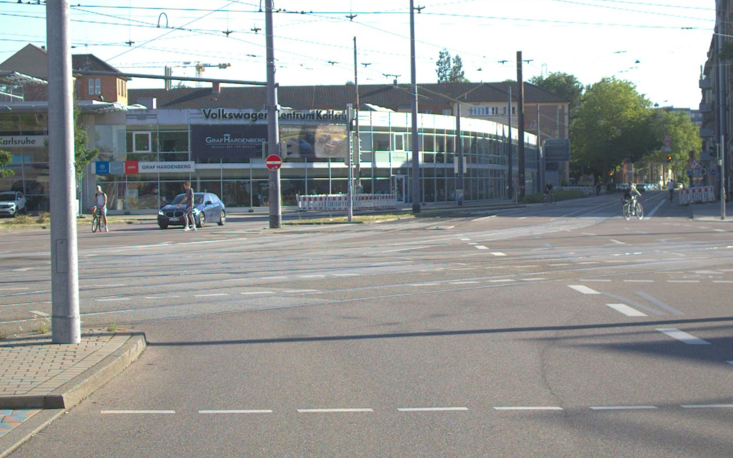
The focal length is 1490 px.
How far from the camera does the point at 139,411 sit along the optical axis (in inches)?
415

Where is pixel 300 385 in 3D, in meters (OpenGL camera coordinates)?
(-0.53, -1.25, -11.97)

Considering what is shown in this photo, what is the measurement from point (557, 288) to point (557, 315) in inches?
152

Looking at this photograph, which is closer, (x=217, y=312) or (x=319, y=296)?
(x=217, y=312)

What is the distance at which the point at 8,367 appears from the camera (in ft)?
39.1

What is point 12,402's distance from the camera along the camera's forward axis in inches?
399

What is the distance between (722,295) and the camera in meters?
21.2

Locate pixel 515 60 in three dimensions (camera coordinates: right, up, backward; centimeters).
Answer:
(489, 550, -4901)

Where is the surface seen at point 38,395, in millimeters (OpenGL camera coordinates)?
(-2296, -1154, -10407)

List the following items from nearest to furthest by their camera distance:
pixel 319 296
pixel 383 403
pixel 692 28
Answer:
pixel 383 403
pixel 319 296
pixel 692 28

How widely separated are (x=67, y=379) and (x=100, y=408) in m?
0.85

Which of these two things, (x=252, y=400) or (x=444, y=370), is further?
(x=444, y=370)

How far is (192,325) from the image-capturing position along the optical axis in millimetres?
16810

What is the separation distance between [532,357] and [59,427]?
5707mm

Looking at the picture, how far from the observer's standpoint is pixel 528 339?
15.8 m

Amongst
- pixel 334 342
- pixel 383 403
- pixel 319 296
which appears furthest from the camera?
pixel 319 296

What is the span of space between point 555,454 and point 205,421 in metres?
2.52

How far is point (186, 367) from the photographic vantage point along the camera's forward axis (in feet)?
42.6

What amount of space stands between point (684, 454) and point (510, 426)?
1.42 meters

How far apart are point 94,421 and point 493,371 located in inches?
163

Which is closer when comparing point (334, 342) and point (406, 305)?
point (334, 342)

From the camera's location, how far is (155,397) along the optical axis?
11.2 metres

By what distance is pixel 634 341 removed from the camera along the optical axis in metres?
15.7
